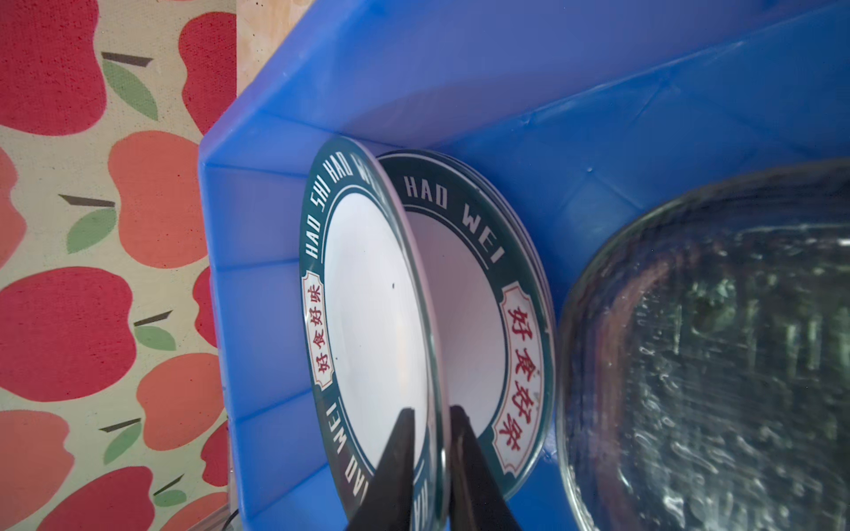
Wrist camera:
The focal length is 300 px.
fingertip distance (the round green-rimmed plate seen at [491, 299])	54 mm.
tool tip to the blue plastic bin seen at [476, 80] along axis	60 mm.
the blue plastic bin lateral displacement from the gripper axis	18 mm to the right.
